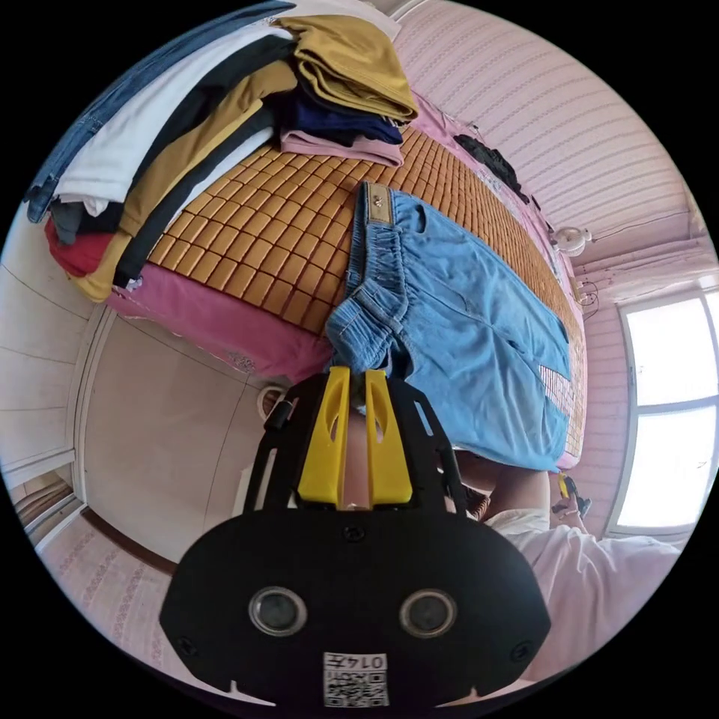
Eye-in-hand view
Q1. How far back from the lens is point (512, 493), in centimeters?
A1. I'd estimate 48.0 centimeters.

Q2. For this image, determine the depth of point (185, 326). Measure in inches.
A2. About 9.4 inches.

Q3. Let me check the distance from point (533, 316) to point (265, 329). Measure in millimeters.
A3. It's about 790 millimeters.

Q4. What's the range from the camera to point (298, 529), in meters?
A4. Roughly 0.046 meters.

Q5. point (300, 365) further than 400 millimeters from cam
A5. nope

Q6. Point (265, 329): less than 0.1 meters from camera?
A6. nope

